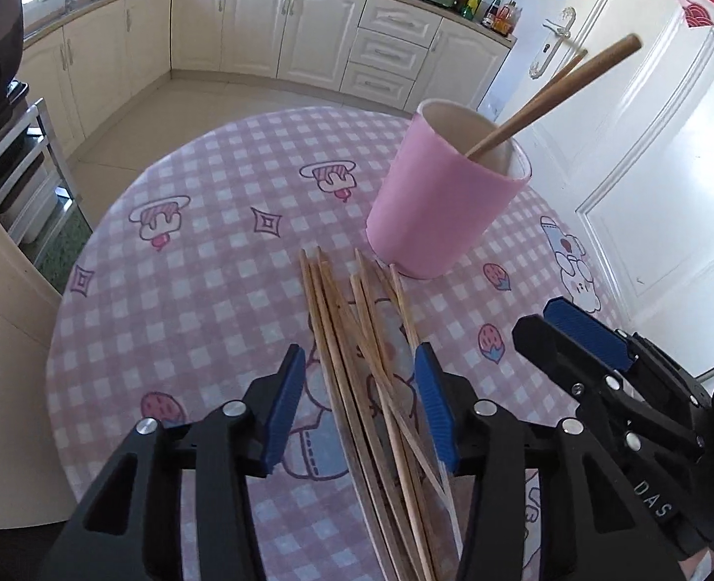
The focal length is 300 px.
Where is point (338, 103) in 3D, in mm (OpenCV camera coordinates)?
(-115, -1103, 1566)

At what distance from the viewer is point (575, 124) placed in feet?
1.471

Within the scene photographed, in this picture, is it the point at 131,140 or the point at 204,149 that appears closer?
the point at 204,149

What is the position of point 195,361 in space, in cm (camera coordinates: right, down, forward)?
(-9.4, 4.3, 15.8)

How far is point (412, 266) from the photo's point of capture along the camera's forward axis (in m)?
0.216

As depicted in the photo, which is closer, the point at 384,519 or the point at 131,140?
the point at 384,519

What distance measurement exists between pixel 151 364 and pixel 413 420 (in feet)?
0.536

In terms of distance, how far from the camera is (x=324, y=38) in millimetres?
1229

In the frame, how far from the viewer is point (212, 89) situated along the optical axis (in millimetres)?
1395

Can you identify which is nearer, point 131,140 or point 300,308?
point 300,308

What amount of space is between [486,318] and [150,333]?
24.0 cm

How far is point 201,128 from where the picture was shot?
1217 millimetres

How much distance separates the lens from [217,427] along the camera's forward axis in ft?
0.225

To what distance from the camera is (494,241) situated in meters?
0.273

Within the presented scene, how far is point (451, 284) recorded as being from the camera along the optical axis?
0.233m

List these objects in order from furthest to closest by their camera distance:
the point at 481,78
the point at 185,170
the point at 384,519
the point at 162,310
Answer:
the point at 481,78, the point at 185,170, the point at 162,310, the point at 384,519

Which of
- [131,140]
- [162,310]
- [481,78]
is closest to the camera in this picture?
[162,310]

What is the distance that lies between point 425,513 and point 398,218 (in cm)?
18.7

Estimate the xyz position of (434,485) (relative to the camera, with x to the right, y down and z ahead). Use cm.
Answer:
(4.7, 12.2, 15.7)

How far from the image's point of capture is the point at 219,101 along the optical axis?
4.436 feet

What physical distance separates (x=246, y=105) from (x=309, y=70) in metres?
0.420

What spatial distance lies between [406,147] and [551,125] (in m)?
0.629

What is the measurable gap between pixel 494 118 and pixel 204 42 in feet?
5.613
